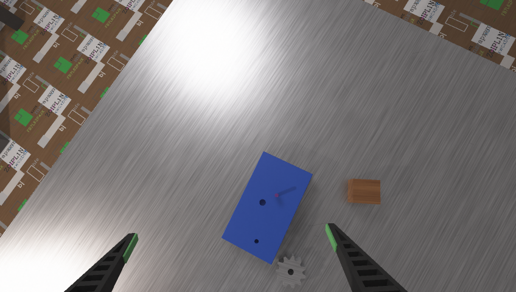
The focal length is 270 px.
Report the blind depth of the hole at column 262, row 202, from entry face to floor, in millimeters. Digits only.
6

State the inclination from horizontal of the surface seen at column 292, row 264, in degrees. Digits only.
0

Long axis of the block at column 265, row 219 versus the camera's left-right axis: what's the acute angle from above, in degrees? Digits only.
64

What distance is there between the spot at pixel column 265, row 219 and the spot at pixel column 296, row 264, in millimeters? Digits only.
66

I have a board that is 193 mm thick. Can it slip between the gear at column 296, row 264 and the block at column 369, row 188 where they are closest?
No.

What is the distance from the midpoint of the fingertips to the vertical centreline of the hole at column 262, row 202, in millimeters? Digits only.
12

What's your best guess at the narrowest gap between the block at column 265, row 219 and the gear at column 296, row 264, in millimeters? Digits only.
6

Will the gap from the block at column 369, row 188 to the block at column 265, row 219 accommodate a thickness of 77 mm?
No.

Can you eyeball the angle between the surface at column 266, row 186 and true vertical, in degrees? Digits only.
90

